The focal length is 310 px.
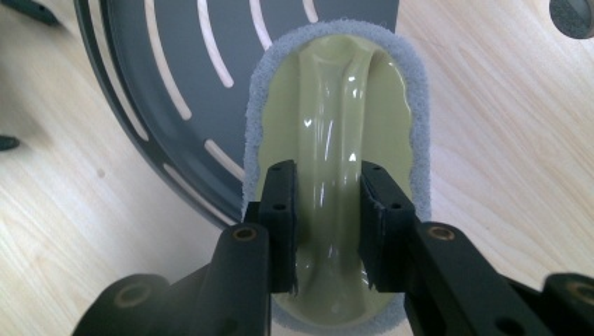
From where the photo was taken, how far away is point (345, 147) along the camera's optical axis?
93mm

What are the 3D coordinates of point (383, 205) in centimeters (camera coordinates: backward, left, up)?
(-7.8, -2.2, -1.0)

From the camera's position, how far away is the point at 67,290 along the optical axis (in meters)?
0.235

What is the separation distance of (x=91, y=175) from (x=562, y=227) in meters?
0.369

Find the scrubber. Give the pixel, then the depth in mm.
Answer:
(329, 147), 92 mm

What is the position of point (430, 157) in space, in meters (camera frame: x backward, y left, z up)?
(-0.234, -0.103, 0.008)

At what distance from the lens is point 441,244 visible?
0.067 m

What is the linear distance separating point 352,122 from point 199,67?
6.91 inches

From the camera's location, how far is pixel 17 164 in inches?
9.19

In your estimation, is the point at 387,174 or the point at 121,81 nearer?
the point at 387,174

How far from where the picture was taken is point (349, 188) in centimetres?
9.2

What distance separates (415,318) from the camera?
7.1 centimetres

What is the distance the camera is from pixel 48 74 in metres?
0.232

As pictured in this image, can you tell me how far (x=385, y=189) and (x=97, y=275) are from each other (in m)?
0.246

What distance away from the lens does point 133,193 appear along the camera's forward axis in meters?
0.234

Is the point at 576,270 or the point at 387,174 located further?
the point at 576,270

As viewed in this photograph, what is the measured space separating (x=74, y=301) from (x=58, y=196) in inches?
3.26

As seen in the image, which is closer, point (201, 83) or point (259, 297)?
point (259, 297)

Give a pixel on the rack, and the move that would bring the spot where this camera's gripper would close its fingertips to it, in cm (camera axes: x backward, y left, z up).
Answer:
[168,84], offset (-11.8, 10.6, 7.0)
